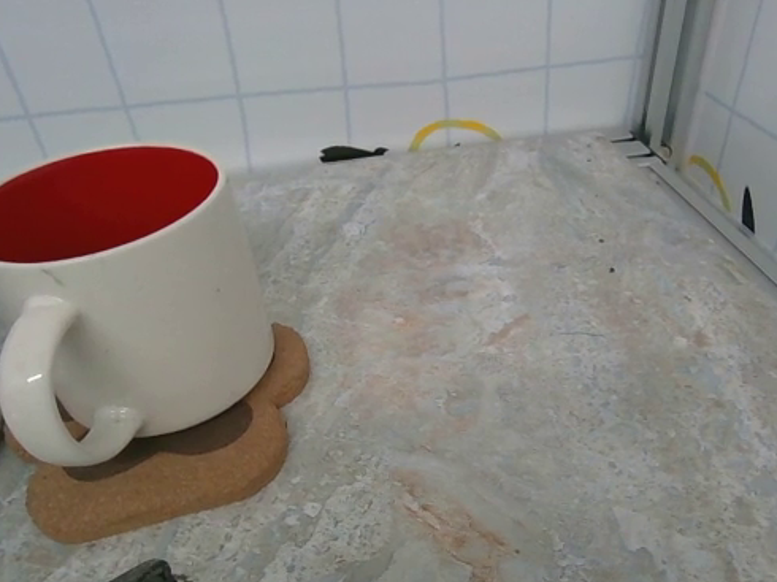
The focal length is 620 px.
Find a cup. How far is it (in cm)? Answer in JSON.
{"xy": [126, 284], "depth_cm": 18.3}
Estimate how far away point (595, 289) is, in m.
0.310
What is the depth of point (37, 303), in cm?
17.6
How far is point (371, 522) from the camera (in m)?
0.212
